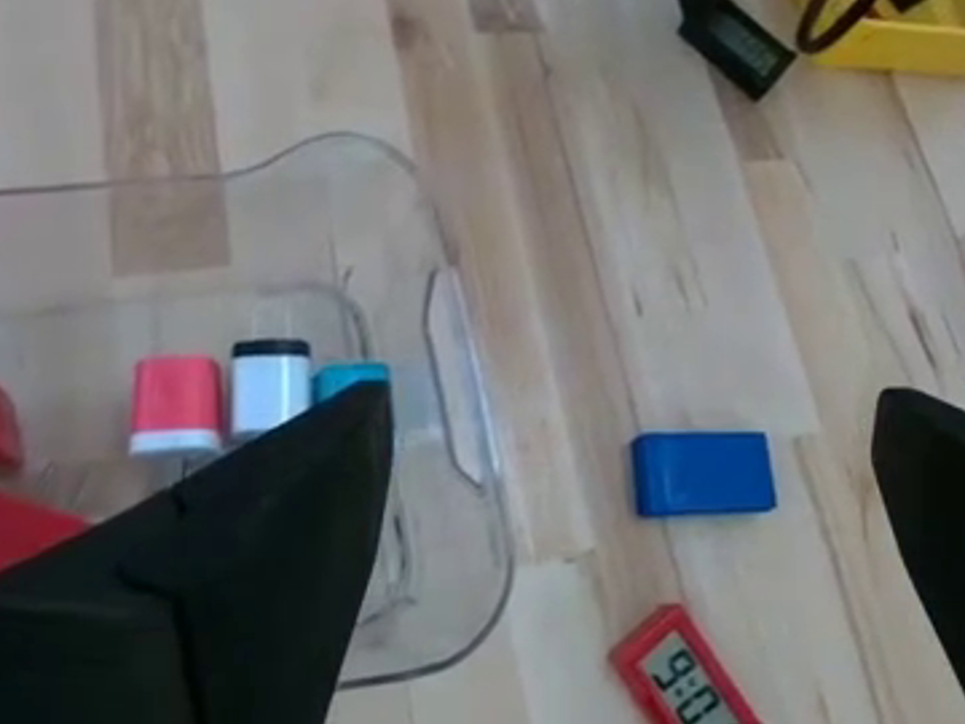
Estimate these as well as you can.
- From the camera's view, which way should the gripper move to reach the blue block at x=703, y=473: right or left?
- Right.
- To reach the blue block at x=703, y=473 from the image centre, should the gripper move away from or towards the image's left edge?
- Away from.
